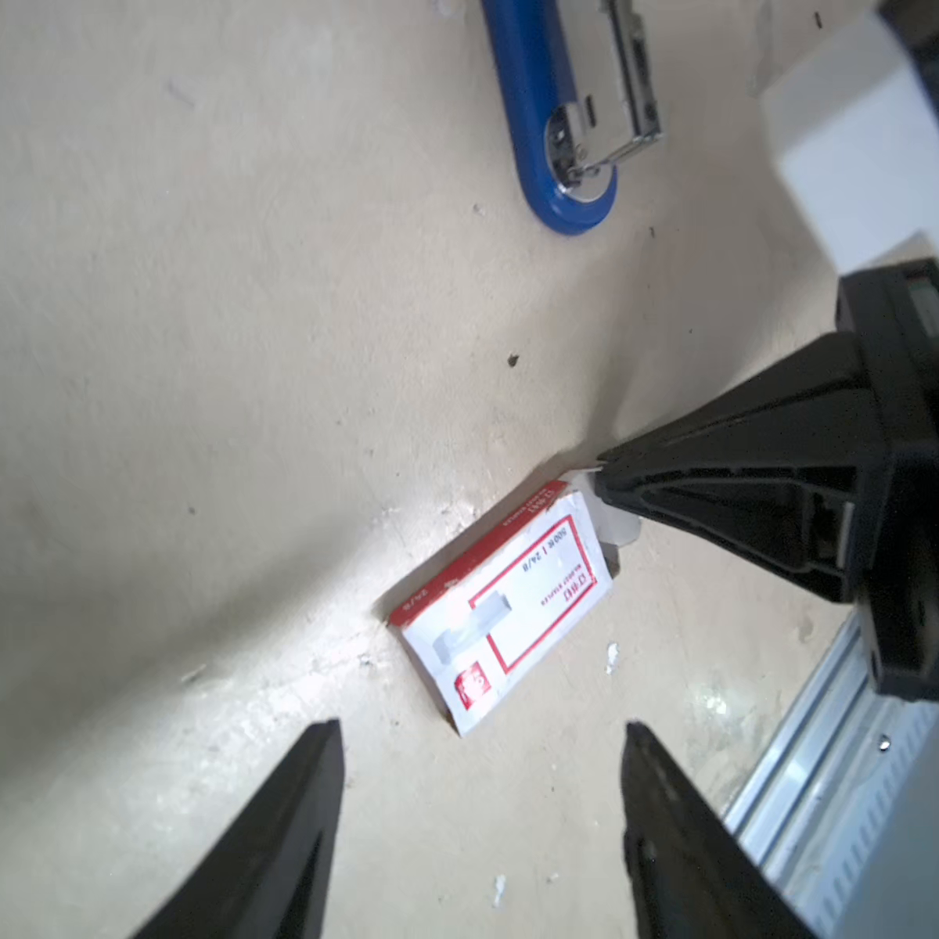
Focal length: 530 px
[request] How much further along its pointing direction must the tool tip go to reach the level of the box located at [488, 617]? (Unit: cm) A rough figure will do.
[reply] 6
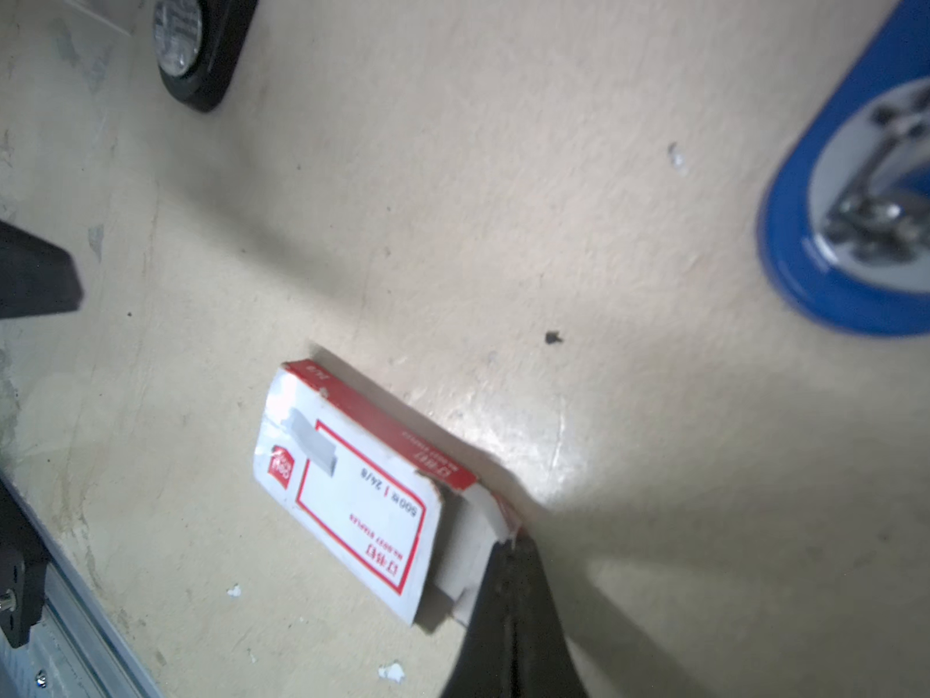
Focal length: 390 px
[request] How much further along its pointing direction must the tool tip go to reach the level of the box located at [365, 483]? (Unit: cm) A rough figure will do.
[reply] 2
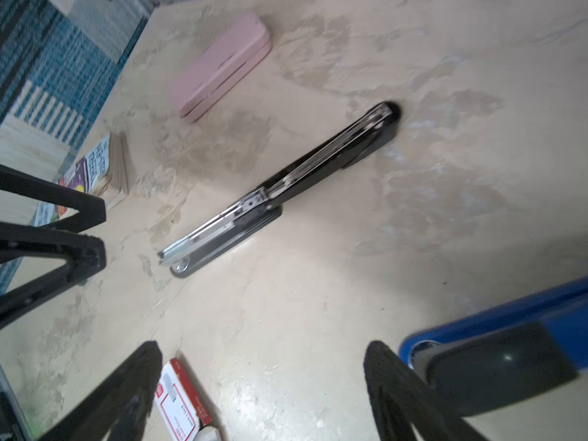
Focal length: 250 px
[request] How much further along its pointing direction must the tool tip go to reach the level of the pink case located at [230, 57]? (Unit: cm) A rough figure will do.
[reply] 33
